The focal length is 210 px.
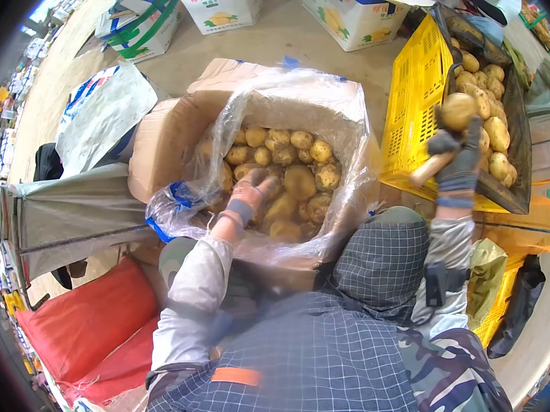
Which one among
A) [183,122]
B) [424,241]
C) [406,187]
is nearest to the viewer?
[424,241]

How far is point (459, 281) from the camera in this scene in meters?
0.23

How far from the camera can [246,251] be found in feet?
1.52

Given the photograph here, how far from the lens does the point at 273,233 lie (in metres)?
0.57

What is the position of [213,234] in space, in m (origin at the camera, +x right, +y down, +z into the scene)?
(-0.110, 0.051, 0.363)

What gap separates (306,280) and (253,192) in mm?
248

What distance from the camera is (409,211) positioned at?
1.059 feet

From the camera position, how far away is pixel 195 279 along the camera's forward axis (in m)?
0.32

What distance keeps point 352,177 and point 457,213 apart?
0.738ft

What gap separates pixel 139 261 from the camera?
0.85 metres

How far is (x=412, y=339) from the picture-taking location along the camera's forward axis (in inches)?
7.34

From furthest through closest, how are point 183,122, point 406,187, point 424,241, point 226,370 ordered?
point 406,187 > point 183,122 > point 424,241 > point 226,370

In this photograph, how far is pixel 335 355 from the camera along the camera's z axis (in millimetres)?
185

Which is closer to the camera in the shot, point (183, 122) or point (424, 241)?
point (424, 241)

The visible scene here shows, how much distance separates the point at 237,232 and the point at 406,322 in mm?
374

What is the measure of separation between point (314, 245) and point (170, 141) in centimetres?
44.7

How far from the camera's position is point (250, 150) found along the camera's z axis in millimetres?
663

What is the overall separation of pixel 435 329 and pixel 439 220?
0.17 metres

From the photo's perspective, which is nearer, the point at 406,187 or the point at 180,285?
the point at 180,285

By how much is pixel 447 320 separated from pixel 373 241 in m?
0.19

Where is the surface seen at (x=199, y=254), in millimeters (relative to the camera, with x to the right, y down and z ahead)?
(-133, 84, 349)

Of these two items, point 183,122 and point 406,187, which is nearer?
point 183,122

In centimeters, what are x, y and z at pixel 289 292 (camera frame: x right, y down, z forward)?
(3.3, 20.9, 48.2)
